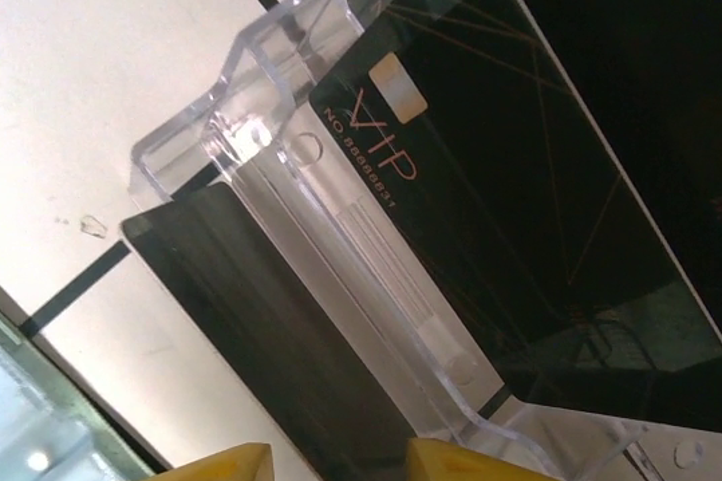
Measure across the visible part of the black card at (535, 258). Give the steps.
True size ≈ 8.4 cm
Endpoints: (384, 8), (631, 416)
Size in pixels = √((631 − 384)² + (416 − 8)²) = 477 px
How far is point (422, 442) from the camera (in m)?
0.087
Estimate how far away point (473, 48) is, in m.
0.071
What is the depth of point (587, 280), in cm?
8.4
